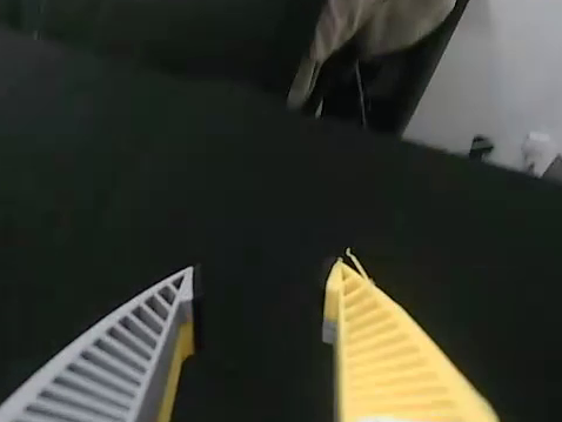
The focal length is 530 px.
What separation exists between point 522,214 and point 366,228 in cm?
13.1

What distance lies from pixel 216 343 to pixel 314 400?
1.88 inches

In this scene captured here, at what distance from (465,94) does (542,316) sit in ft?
3.101

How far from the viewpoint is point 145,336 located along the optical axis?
0.321 ft

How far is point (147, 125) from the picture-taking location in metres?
0.355

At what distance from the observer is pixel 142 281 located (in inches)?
10.07

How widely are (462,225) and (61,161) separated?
25.7 centimetres

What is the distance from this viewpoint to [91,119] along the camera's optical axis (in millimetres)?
343

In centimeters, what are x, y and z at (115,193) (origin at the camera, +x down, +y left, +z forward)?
(-1.0, 9.4, 29.6)

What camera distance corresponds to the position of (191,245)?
0.281m

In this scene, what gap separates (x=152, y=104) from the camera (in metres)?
0.376

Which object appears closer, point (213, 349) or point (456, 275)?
point (213, 349)

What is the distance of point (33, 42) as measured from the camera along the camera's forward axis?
1.296ft

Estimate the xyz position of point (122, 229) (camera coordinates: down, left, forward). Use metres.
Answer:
(0.010, 0.083, 0.276)

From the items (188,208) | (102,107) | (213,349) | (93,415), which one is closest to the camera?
(93,415)

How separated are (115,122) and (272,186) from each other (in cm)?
11.3

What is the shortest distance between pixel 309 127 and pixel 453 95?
86.3cm

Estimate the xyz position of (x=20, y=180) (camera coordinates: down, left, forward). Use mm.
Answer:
(-17, 144, 284)

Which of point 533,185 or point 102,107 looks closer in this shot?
point 102,107

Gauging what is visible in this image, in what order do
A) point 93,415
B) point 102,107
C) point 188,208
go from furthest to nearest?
point 102,107, point 188,208, point 93,415

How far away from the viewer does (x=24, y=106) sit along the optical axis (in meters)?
0.333

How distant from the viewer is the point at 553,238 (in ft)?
1.252

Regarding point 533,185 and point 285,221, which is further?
point 533,185
